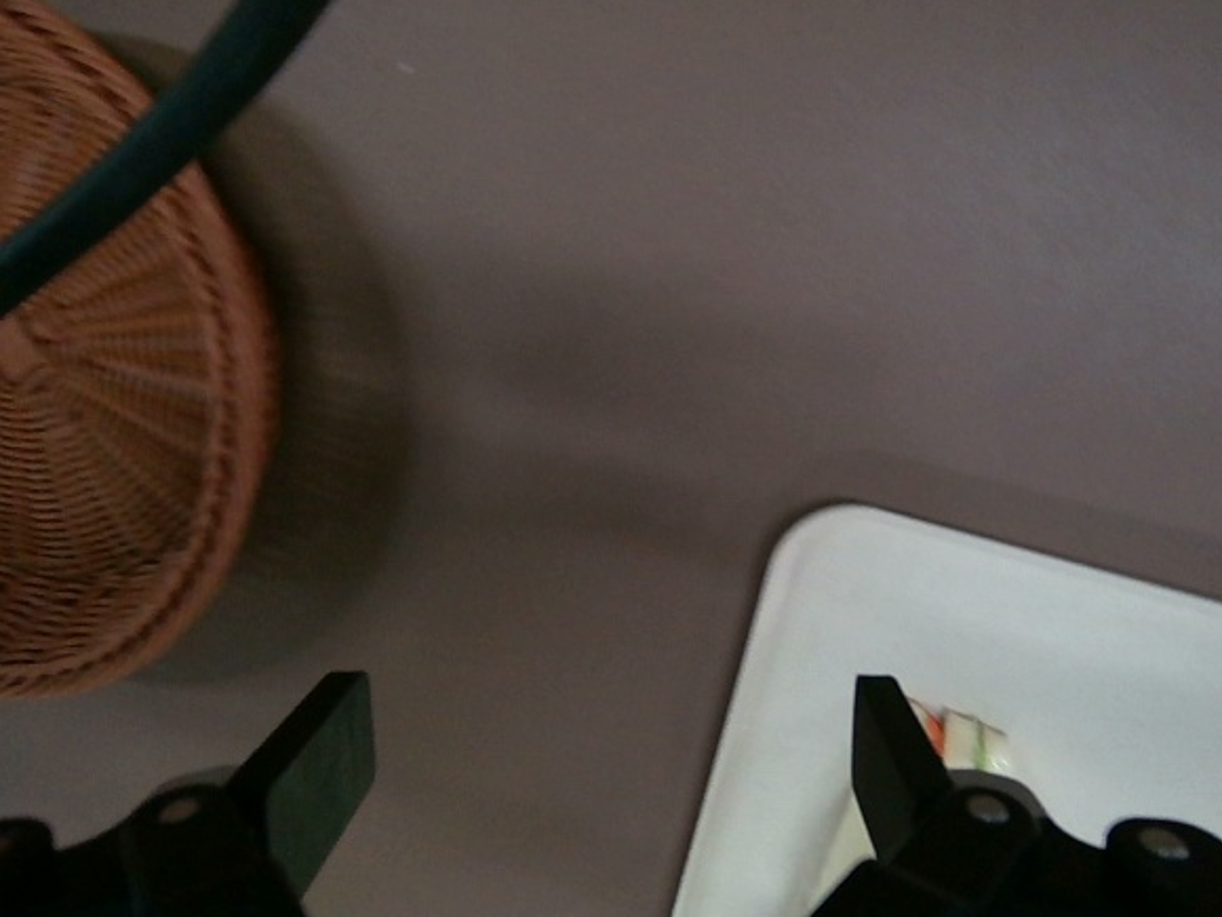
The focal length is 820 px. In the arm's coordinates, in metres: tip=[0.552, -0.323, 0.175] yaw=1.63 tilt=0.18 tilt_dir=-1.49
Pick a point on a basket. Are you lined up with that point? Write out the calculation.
Basket: pixel (138, 363)
Where the gripper would land: (725, 480)
Offset right in the image ≈ -0.248 m
Offset up in the image ≈ 0.048 m
Image right, in the arm's axes = (cos(yaw), sin(yaw)) = (cos(1.63), sin(1.63)) = (-0.059, 0.998)
Image up, in the arm's axes = (-sin(yaw), cos(yaw)) = (-0.998, -0.059)
Move = offset right * image right + offset up * image up = -0.248 * (-0.059, 0.998) + 0.048 * (-0.998, -0.059) = (-0.033, -0.250) m
Target = tip + move = (0.552, -0.323) + (-0.033, -0.250) = (0.519, -0.573) m
Length of the move = sqrt((-0.033)^2 + (-0.250)^2) = 0.252 m
Lined up (within 0.02 m)? 0.252 >= 0.02, so no
